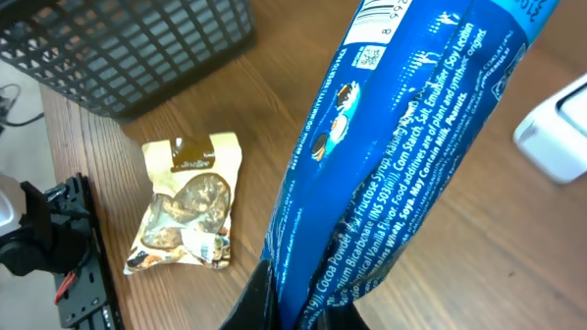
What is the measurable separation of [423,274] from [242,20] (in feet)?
1.640

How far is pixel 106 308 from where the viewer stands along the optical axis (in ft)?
1.439

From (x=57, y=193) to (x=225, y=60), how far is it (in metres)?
0.379

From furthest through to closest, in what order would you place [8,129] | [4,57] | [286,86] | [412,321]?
[8,129] → [286,86] → [4,57] → [412,321]

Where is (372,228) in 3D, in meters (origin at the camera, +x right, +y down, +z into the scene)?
(0.017, 0.014, 0.069)

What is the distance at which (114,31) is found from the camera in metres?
0.465

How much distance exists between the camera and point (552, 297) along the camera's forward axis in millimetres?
348

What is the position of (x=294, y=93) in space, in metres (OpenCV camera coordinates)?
(0.003, -0.126, 0.561)

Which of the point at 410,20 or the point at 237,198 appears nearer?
the point at 410,20

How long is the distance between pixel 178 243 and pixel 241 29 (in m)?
0.388

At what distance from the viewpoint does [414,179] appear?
0.067m

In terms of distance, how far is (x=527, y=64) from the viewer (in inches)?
19.25

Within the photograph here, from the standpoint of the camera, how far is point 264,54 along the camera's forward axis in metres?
0.624

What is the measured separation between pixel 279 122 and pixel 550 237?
0.401m

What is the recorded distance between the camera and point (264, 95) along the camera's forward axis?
0.574 meters

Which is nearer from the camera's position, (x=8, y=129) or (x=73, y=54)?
(x=73, y=54)

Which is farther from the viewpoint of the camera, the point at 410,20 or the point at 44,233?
the point at 44,233

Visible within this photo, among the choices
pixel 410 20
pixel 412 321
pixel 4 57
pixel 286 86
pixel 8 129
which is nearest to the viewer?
pixel 410 20

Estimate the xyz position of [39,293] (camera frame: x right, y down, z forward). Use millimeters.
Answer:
(-1076, 544, 1347)

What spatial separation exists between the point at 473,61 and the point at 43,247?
504 mm

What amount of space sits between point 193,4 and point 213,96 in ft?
0.538

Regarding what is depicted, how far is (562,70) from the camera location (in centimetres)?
47.0

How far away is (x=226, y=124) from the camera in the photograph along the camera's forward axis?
0.563 m
